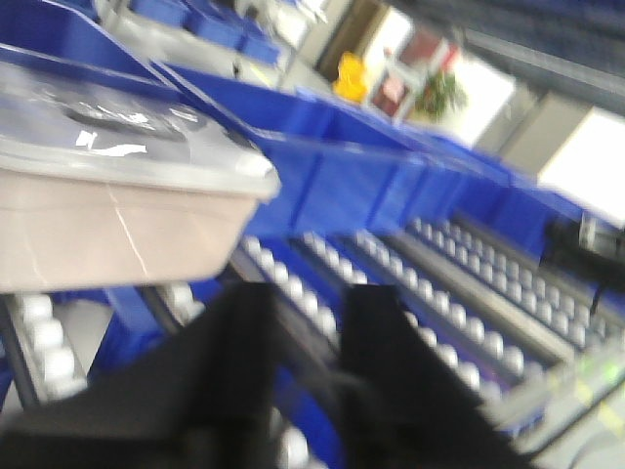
shallower of point (349, 302) and the bin seen at (108, 220):
point (349, 302)
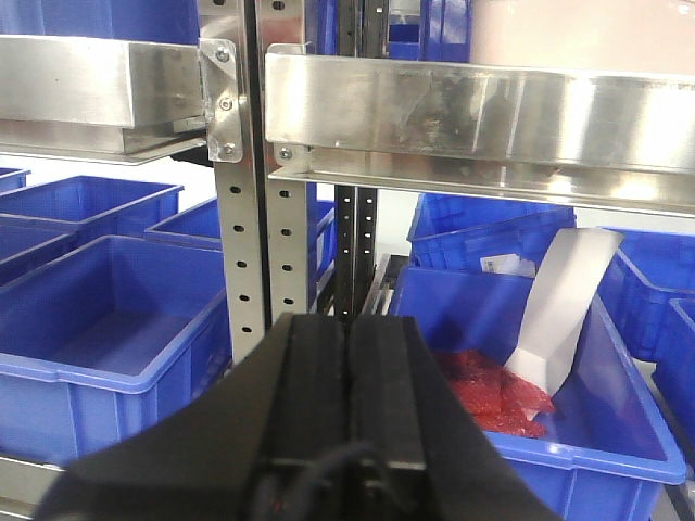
shallower of the blue plastic crate seen at (586, 458) and the curled white paper strip seen at (565, 294):
the blue plastic crate
